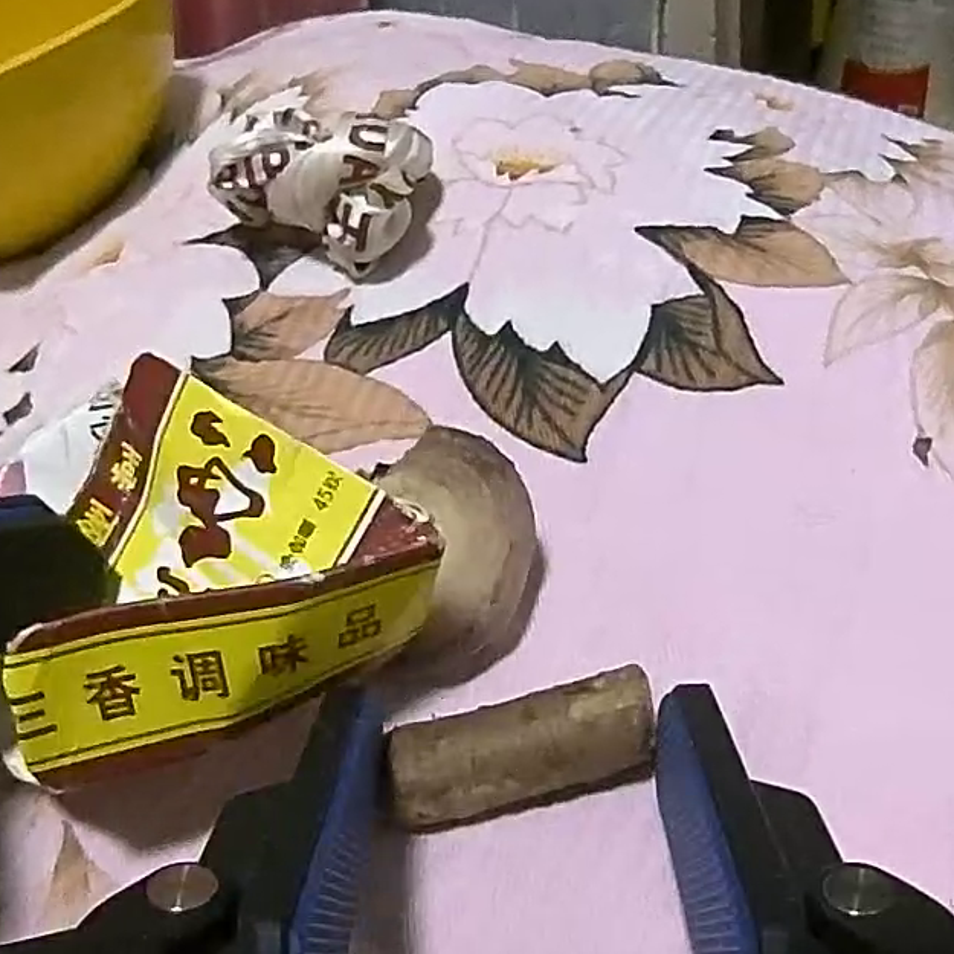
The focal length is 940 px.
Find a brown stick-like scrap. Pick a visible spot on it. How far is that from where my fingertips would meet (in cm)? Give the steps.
Where the fingertips would meet: at (512, 728), depth ≈ 12.9 cm
Brown stick-like scrap: at (577, 736), depth ≈ 11.4 cm
Forward = object depth − fingertip depth = 11.4 − 12.9 = -1.5 cm
Right of the fingertips ≈ 0.8 cm
Down from the fingertips ≈ -0.3 cm
Straight-line distance = √(forward² + right² + down²) = √((-1.5)² + 0.8² + (-0.3)²) = 1.7 cm
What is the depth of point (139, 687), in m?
0.108
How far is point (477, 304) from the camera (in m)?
0.191
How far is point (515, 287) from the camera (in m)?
0.190
